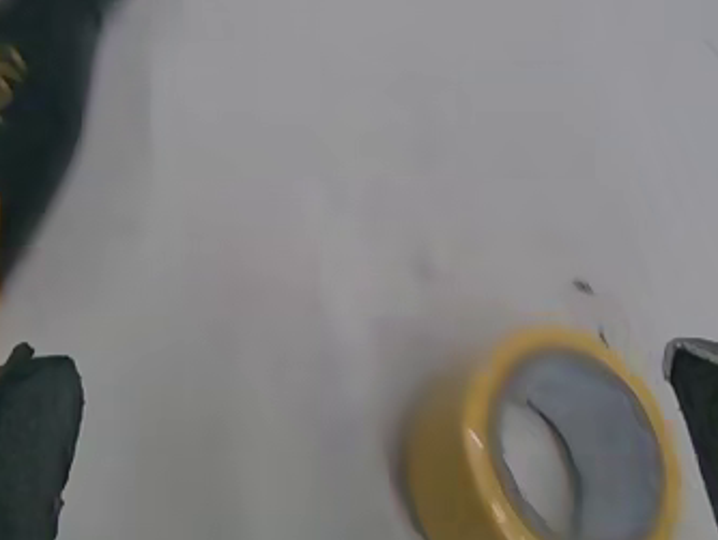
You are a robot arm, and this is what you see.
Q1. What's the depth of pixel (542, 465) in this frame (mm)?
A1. around 149 millimeters

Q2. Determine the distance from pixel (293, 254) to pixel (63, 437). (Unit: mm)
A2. around 65 millimeters

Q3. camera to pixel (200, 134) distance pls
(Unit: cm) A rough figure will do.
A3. around 15 centimeters

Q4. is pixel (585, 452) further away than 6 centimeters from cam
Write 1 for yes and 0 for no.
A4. 1

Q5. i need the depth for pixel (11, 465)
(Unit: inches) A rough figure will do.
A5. around 3 inches

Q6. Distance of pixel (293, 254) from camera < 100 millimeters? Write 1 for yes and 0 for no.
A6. 0

